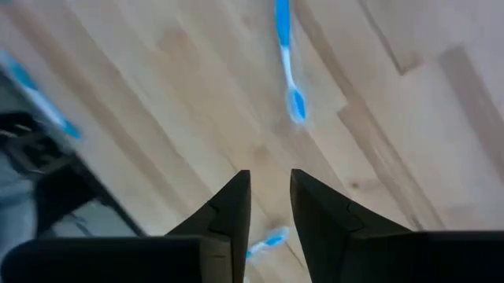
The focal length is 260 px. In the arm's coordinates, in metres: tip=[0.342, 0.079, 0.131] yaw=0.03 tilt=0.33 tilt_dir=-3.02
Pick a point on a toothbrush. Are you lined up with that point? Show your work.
Toothbrush: pixel (294, 98)
Going straight down, the gripper lands at: (312, 105)
Error right in the picture ≈ -0.016 m
Error up in the picture ≈ 0.005 m
Picture right, in the arm's axes = (cos(yaw), sin(yaw)) = (cos(0.03), sin(0.03)) = (1.000, 0.030)
Picture up, in the arm's axes = (-sin(yaw), cos(yaw)) = (-0.030, 1.000)
Move = error right × picture right + error up × picture up = -0.016 × (1.000, 0.030) + 0.005 × (-0.030, 1.000) = (-0.016, 0.005) m
Goal = tip + move = (0.342, 0.079) + (-0.016, 0.005) = (0.326, 0.084) m
Length of the move = √((-0.016)² + 0.005²) = 0.017 m
Lined up (within 0.02 m)? 0.017 < 0.02, so yes
